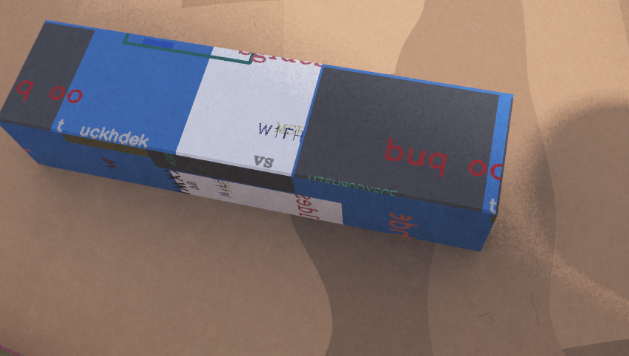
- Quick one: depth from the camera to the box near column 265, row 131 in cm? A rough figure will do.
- 23 centimeters.
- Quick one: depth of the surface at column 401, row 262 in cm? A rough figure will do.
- 25 centimeters.
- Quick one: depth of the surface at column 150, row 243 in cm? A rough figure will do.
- 26 centimeters.
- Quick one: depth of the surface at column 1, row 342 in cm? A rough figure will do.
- 25 centimeters.
